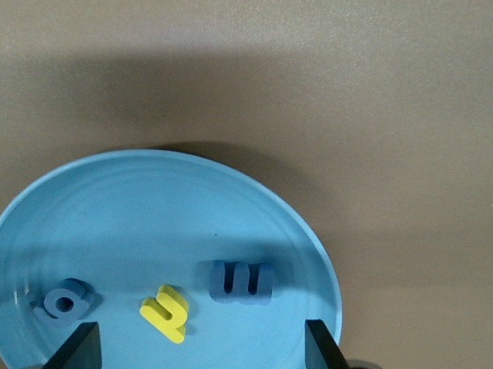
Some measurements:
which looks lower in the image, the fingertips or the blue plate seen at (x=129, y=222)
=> the fingertips
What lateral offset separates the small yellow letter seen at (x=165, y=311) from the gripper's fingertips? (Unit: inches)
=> left 1.0 in
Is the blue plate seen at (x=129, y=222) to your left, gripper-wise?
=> yep
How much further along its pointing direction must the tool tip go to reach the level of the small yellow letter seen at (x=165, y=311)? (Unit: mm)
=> 43 mm
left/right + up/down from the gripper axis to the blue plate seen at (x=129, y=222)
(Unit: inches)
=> left 1.7 in, up 1.7 in
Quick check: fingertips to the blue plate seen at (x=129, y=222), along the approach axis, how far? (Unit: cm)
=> 3.4 cm
